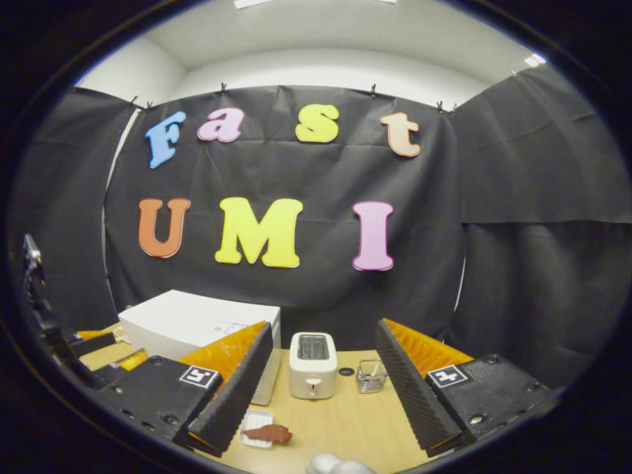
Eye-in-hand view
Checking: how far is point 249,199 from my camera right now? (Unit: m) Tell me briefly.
Point 249,199 appears at a camera distance of 0.842 m.
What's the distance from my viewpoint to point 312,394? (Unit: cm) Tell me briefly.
Point 312,394 is at a depth of 40.0 cm.
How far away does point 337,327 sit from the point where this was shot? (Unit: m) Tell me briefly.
The camera is separated from point 337,327 by 0.815 m.
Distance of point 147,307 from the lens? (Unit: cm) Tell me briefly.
Along the camera's viewing axis, point 147,307 is 44.6 cm out.
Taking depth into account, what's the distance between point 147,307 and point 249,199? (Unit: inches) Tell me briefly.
As the crow flies, point 147,307 to point 249,199 is 24.5 in.
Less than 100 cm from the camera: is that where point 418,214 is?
Yes.
